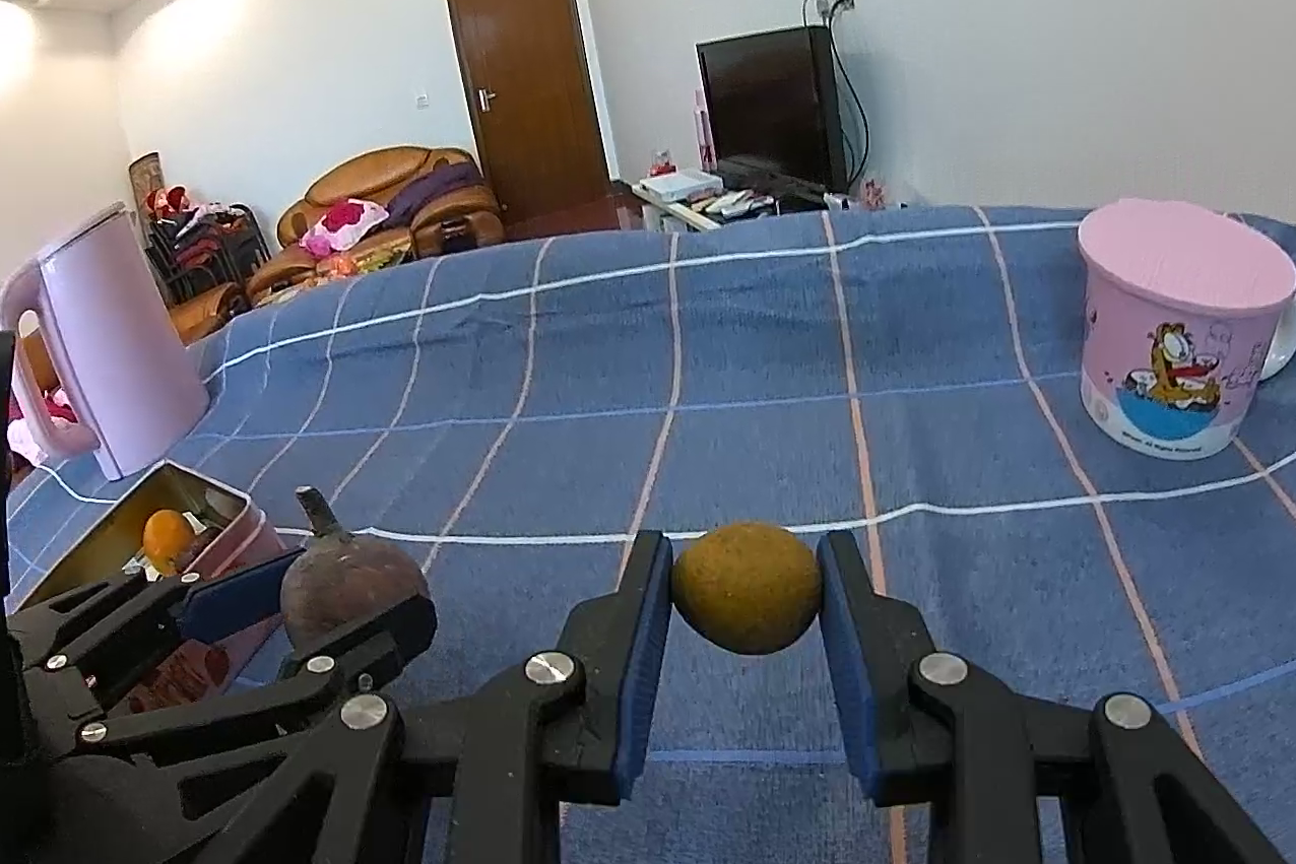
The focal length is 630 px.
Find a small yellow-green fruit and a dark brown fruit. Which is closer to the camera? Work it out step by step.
Small yellow-green fruit: pixel (751, 584), depth ≈ 10.4 cm
Dark brown fruit: pixel (344, 579), depth ≈ 14.3 cm
Compare the depths: 10.4 < 14.3
Answer: small yellow-green fruit
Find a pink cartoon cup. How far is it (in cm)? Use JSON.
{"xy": [1190, 290], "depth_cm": 18.2}
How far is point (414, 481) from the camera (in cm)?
28.1
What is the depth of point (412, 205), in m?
3.043
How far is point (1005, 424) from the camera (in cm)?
25.7
